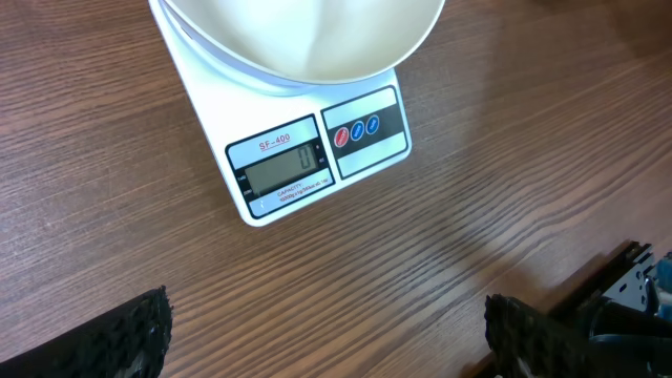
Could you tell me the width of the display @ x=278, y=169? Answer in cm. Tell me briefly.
Something like 2.0 centimetres.
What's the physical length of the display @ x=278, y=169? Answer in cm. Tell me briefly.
5.0 centimetres.
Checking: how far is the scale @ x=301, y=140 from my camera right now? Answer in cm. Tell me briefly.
It's roughly 24.3 centimetres from the lens.
